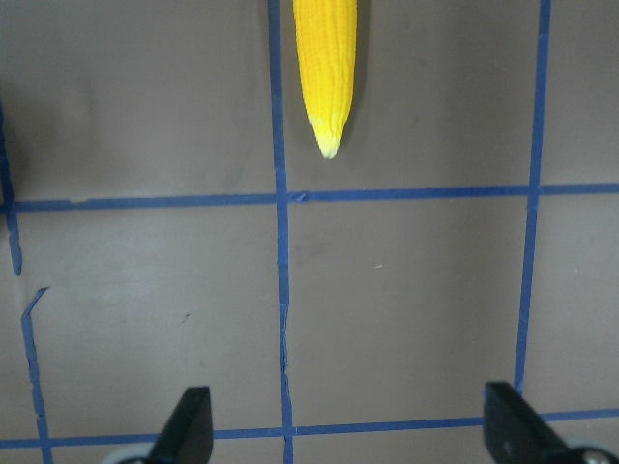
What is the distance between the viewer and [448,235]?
1.401ft

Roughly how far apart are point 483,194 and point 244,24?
0.862ft

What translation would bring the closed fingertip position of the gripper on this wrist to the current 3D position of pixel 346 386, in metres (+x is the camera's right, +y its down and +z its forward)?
(0.024, 0.097, 0.293)

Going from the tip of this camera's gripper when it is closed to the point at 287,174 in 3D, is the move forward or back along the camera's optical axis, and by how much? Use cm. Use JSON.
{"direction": "forward", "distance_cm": 24.8}

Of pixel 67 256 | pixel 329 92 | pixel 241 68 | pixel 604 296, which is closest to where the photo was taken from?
pixel 329 92

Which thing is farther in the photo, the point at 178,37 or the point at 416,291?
the point at 416,291

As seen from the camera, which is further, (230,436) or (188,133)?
(230,436)

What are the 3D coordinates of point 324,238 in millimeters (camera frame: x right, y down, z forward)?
(13, 4, 422)

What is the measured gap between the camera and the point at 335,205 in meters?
0.416

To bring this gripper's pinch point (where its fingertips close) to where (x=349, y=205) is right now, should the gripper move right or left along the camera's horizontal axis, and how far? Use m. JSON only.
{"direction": "right", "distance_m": 0.024}

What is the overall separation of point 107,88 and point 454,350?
1.332 ft

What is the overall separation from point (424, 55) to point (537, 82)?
10.7cm

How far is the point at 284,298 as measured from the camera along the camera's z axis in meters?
0.432

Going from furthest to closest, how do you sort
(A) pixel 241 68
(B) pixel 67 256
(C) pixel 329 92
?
(B) pixel 67 256 → (A) pixel 241 68 → (C) pixel 329 92

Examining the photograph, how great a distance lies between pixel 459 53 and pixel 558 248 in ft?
0.686

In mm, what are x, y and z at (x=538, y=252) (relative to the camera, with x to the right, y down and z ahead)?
(221, 19, 435)

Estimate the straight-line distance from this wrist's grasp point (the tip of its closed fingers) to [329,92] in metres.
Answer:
0.260

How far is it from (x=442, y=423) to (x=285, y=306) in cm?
20.9

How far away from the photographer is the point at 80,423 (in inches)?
17.63

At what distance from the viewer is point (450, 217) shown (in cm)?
42.4

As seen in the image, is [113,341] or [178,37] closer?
[178,37]

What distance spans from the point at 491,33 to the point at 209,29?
244mm

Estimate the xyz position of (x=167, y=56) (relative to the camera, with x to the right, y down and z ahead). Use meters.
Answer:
(-0.122, -0.151, 0.382)

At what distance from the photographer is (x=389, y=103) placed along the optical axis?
0.400 metres

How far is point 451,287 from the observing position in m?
0.438

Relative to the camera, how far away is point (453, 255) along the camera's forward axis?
43.1 centimetres

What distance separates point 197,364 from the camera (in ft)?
1.449
